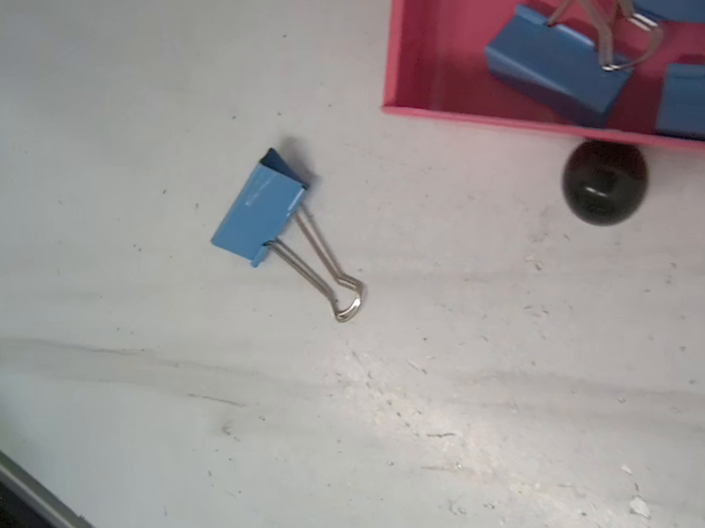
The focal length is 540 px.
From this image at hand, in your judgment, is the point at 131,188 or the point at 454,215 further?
the point at 131,188

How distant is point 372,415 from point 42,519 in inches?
9.88

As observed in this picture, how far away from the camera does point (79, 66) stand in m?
0.34

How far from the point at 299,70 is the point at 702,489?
0.812ft

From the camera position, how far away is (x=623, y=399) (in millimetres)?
203

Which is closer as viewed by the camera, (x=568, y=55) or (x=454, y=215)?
(x=568, y=55)

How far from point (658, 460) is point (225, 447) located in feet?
0.72

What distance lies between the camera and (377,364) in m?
0.26

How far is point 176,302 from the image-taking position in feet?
1.05

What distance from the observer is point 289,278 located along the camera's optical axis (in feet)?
0.92

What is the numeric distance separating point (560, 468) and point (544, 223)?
0.320 ft

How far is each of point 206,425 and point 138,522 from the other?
81 millimetres

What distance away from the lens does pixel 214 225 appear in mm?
303

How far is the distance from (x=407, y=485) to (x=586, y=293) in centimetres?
12.1

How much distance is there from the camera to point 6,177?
0.38 metres

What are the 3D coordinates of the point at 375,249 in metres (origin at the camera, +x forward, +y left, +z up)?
(0.255, -0.013, 0.006)

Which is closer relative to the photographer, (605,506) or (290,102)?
(605,506)

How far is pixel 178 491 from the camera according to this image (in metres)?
0.33

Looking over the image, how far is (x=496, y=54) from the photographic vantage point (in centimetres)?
19.7

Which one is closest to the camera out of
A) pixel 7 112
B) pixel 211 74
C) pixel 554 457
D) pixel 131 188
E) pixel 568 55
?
pixel 568 55

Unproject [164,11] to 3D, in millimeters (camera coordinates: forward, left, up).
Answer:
(310, 95, 125)

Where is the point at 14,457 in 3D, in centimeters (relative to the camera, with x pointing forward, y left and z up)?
(40.1, 21.4, -11.8)

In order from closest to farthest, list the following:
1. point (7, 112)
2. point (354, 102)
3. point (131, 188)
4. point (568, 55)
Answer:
point (568, 55) < point (354, 102) < point (131, 188) < point (7, 112)
